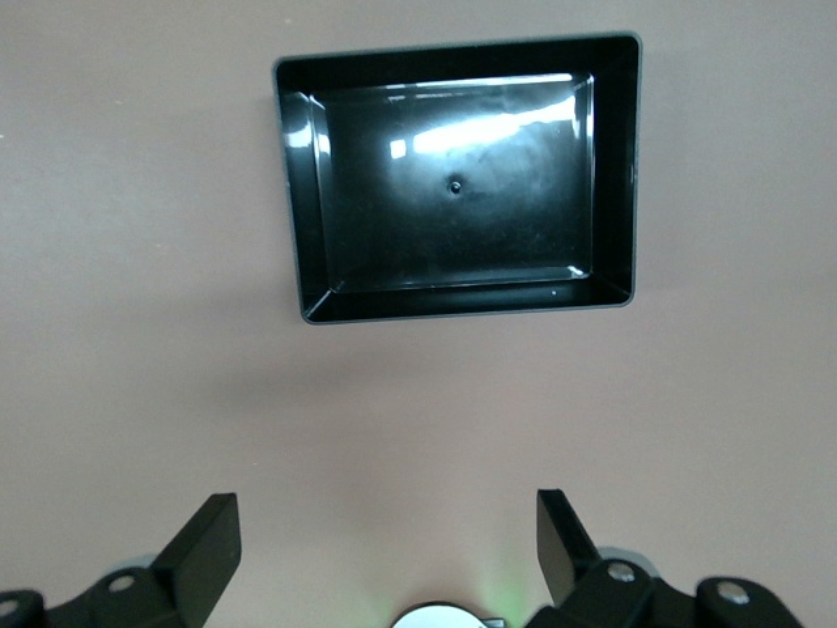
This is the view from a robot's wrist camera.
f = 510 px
how far do the fingers have to go forward to get to the box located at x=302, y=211
=> 36.2 cm
In the left-right direction, how far is the box from the fingers?
=> 10.5 cm left
how much up/down does the arm need to go, in the gripper's frame, to face the box straight on
=> 12.4 cm up
